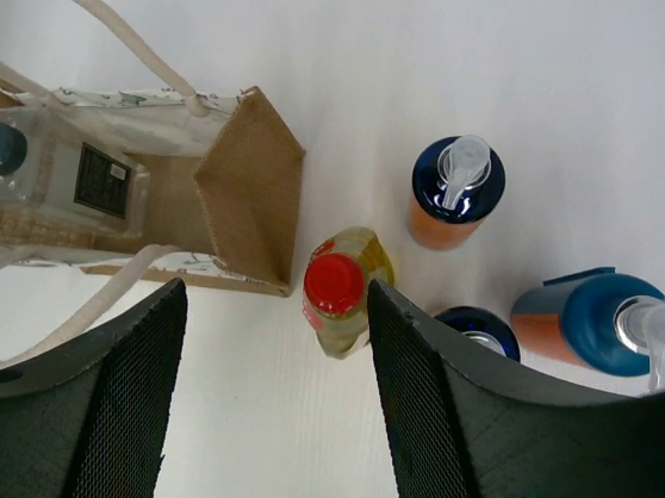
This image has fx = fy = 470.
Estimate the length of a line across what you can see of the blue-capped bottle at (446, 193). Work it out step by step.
Actual span ≈ 5.3 cm
Edges: (411, 193), (502, 193)
Apparent span = 502 − 411 = 91 px
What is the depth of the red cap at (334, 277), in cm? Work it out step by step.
Actual span ≈ 2.9 cm
Edges: (334, 254), (334, 313)
Apparent span = 313 − 254 = 59 px
Depth = focal length × actual span / apparent span = 470 × 2.9 / 59 = 23.1 cm
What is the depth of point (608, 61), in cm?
41.1
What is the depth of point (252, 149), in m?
0.350
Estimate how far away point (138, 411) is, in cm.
9.9
